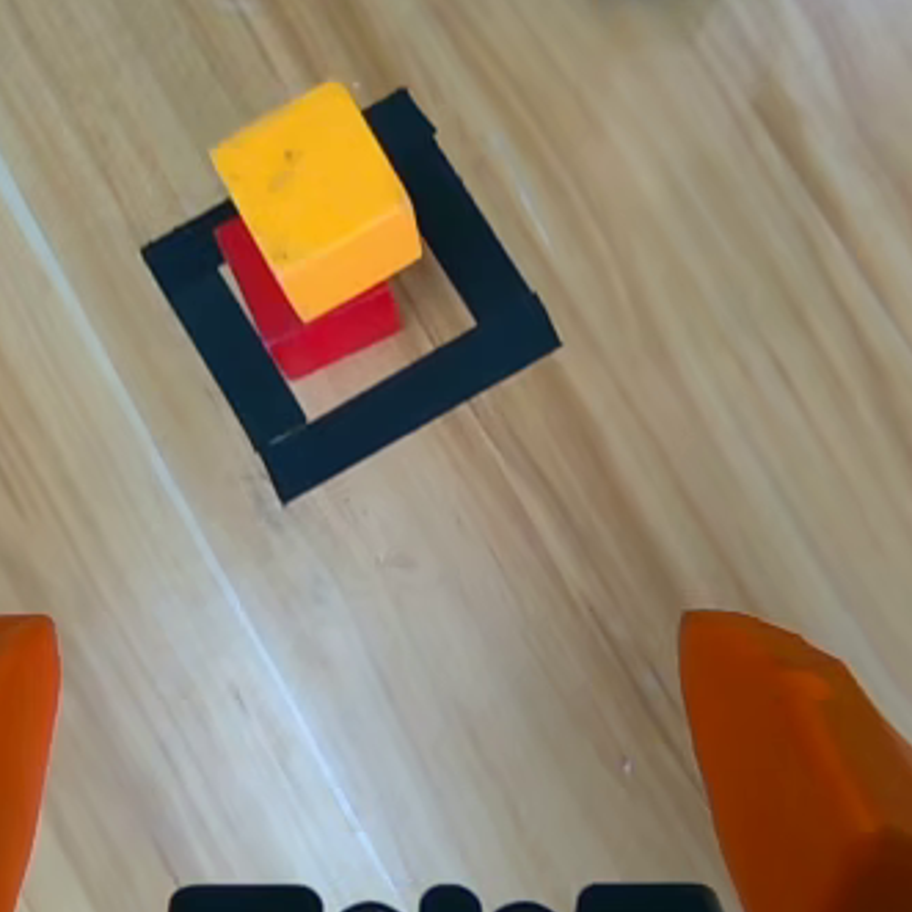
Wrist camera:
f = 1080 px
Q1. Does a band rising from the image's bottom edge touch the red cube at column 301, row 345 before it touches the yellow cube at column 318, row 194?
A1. yes

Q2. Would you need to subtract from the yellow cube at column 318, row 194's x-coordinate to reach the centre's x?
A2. no

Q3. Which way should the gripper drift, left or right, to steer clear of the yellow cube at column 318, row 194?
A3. right

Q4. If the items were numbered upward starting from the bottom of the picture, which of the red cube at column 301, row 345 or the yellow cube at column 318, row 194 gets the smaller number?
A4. the red cube

